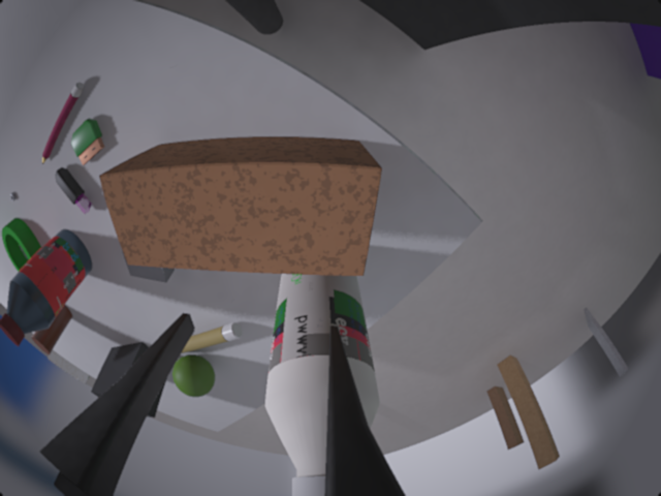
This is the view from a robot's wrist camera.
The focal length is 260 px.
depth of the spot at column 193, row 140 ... 14.4 centimetres.
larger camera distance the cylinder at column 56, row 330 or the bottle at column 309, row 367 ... The cylinder.
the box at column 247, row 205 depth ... 10.4 centimetres.
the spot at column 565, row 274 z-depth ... 125.2 centimetres.
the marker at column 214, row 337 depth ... 23.6 centimetres.
